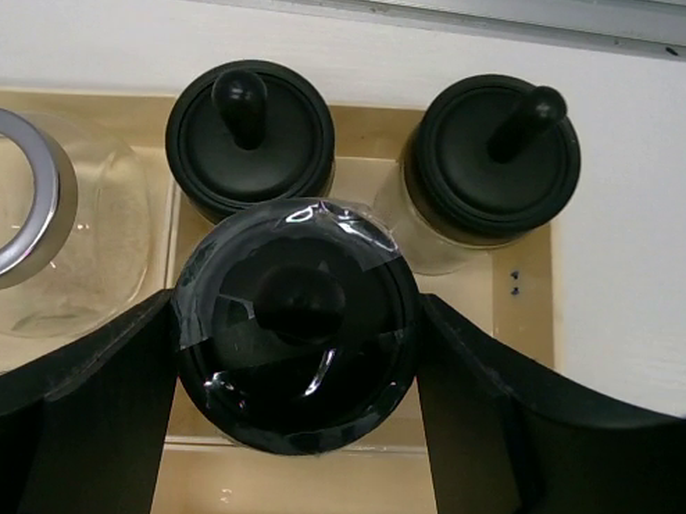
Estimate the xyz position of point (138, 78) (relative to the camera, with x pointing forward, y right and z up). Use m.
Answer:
(0.313, -0.122, 0.106)

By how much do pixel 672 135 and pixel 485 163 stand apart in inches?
7.70

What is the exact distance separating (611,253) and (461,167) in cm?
16.1

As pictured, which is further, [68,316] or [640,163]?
[640,163]

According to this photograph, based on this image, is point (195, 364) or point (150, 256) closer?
point (195, 364)

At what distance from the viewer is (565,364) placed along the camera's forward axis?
0.30m

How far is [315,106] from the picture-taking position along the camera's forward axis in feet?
0.65

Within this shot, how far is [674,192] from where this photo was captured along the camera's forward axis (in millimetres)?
320

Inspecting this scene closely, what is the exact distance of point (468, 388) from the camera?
0.301ft

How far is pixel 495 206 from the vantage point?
19.6 cm

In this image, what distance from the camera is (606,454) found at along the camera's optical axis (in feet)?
0.16

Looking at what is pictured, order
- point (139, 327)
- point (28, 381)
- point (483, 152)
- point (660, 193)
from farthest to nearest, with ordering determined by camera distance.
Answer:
point (660, 193) > point (483, 152) > point (139, 327) > point (28, 381)

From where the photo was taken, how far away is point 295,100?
0.20 m

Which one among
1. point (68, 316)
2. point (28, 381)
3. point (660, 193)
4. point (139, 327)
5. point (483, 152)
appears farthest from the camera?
point (660, 193)

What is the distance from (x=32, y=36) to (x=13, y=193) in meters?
0.17

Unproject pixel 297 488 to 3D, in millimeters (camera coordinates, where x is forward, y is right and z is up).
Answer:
(279, -23, -118)

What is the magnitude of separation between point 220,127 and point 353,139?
10.5 cm

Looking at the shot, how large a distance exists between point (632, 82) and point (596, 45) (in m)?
0.04

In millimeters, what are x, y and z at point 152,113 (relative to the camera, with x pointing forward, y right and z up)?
(250, -90, 68)

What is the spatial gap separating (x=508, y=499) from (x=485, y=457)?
1.1cm

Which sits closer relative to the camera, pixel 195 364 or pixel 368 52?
pixel 195 364

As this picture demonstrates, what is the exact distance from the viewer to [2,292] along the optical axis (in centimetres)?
21.3

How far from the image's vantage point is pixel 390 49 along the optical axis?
1.063 feet
